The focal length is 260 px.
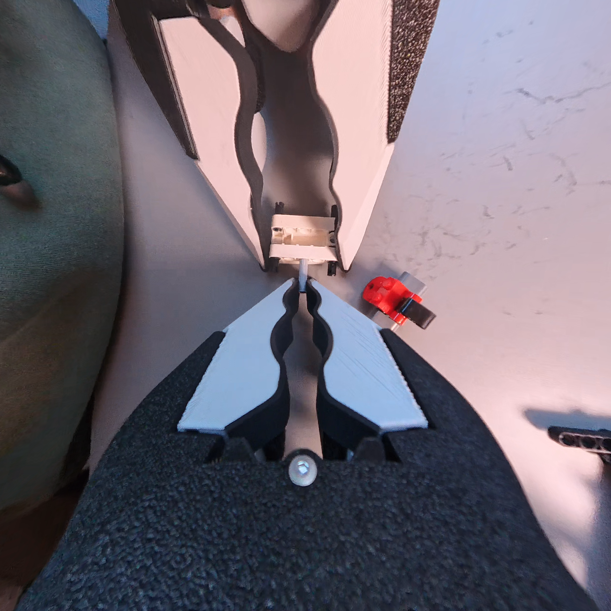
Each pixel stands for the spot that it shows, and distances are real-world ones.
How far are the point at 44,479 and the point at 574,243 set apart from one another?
0.347 m

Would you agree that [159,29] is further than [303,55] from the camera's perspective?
No

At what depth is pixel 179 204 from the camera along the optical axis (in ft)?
0.563

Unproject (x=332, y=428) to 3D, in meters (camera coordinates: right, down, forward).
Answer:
(0.008, 0.036, 0.074)

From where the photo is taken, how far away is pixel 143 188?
0.176m

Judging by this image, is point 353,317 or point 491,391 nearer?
point 353,317

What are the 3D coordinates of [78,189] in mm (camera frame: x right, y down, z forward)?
(-130, -66, 147)

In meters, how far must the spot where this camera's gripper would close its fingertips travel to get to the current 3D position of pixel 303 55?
0.140

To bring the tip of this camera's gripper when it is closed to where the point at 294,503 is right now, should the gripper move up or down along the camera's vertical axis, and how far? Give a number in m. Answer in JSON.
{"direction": "down", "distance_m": 0.051}

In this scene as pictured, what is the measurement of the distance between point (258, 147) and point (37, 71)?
0.128 meters

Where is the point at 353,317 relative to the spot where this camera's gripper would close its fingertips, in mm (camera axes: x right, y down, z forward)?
(19, 19, -50)

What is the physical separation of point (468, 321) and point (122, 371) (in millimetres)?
220

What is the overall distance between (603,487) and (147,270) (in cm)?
28.2

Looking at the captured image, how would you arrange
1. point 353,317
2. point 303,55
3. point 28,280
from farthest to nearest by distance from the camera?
point 303,55 → point 28,280 → point 353,317

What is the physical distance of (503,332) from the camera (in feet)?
0.447

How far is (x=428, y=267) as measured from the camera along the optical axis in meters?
0.144

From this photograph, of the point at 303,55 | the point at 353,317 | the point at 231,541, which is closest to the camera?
the point at 231,541

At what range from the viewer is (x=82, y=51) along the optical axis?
0.163 metres

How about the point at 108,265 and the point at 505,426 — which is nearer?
the point at 505,426

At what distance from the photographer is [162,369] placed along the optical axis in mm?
171

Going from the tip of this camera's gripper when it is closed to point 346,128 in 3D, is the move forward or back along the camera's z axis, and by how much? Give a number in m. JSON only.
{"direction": "back", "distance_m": 0.059}

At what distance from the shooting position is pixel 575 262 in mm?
131

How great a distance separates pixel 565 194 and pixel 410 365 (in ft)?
0.448

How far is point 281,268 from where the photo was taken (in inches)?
6.24

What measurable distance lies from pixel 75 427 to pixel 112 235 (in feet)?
0.422

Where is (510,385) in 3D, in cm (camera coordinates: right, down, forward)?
(10.8, 4.2, 13.5)

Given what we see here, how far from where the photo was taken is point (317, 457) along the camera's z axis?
0.148 meters
